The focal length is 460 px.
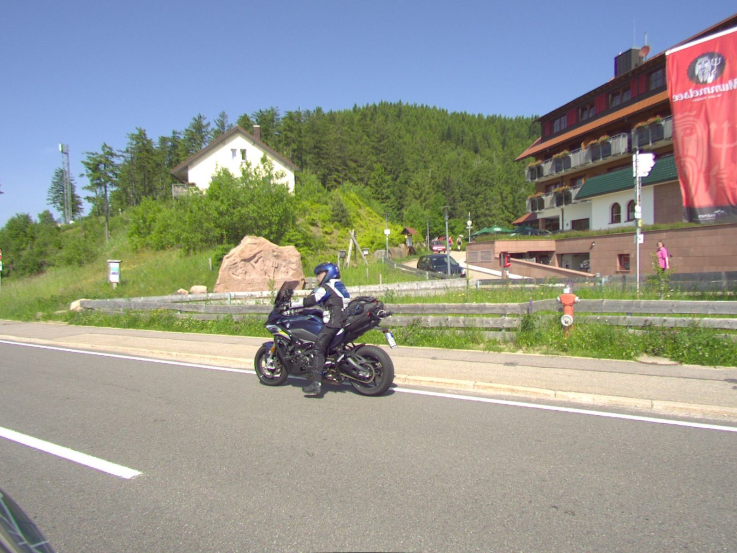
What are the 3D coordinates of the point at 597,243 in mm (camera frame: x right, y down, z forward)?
(12600, -1793, 25305)

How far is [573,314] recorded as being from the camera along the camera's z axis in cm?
912

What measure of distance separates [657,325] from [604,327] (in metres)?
0.78

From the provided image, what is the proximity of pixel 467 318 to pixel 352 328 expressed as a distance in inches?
136

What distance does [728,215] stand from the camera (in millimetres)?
9914

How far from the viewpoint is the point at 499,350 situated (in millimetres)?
7902

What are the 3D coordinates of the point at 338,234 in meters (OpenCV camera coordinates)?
(-2.43, -3.35, 37.34)

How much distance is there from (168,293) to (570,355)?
15755mm

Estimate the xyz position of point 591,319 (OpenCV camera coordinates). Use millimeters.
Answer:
(3821, 716, 7881)

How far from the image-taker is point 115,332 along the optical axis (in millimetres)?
12607

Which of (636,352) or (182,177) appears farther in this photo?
(182,177)

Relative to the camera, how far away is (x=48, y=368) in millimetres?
8190

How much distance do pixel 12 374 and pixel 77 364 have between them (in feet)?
3.23

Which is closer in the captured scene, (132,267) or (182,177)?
(132,267)

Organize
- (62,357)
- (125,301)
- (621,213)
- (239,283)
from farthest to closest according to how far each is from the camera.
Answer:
(621,213) → (239,283) → (125,301) → (62,357)

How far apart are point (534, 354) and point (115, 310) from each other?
13.1 m

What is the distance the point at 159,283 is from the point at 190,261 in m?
3.26

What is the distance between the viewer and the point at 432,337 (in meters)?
5.51

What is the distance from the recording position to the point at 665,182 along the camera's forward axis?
24.4 metres

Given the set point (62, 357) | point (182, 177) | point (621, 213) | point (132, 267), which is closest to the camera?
point (62, 357)

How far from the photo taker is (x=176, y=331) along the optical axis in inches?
475

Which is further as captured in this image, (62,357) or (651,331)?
(62,357)

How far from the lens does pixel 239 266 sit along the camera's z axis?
726 inches
